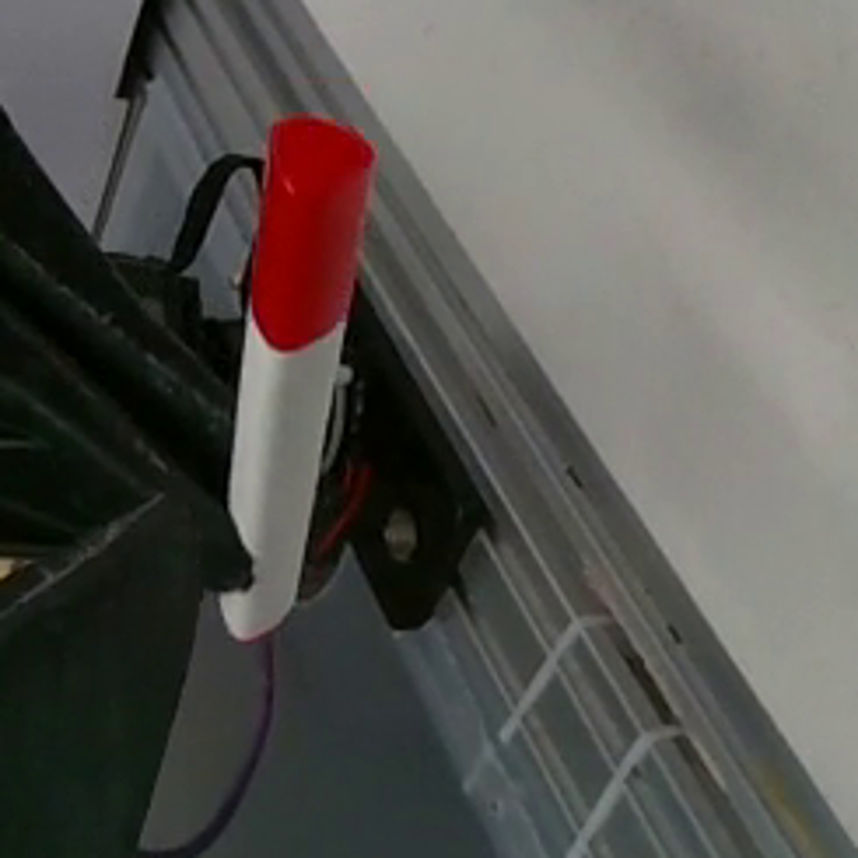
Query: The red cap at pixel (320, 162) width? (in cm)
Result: 1.1 cm
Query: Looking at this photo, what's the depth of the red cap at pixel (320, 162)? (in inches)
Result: 6.1 in
